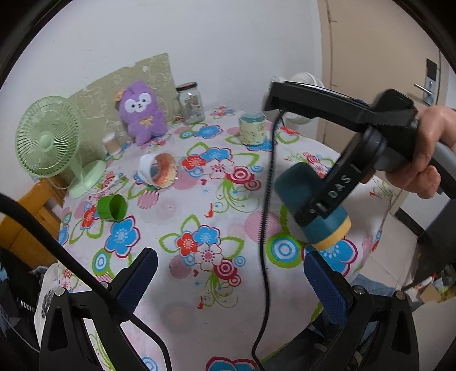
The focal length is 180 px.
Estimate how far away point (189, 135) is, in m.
0.505
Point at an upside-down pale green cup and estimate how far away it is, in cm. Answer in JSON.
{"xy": [252, 128], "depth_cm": 37.3}
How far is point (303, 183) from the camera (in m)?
0.201
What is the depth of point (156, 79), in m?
0.495
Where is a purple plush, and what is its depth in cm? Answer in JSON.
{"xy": [141, 111], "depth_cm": 46.3}
